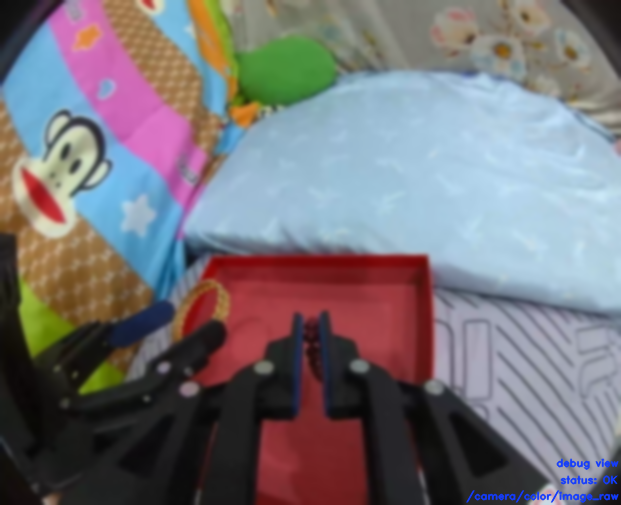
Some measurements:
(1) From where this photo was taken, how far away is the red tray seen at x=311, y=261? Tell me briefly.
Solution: About 23 cm.
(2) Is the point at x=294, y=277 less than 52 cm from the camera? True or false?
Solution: True
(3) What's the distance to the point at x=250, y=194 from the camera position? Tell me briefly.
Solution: Somewhere near 35 cm.
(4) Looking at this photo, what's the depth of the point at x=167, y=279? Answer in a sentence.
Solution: The point at x=167, y=279 sits about 35 cm away.
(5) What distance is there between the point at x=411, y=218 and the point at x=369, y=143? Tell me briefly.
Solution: Close to 19 cm.
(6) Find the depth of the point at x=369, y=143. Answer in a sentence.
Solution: It's roughly 36 cm from the lens.
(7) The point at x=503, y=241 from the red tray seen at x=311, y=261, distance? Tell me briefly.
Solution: About 21 cm, straight-line.
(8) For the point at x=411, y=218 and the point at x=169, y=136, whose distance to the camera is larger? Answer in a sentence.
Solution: I think the point at x=169, y=136.
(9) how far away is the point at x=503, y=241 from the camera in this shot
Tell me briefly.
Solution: Close to 19 cm.
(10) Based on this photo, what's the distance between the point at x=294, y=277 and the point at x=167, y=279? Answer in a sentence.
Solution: It comes to 24 cm.
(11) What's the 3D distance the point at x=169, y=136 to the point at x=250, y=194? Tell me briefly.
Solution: approx 20 cm
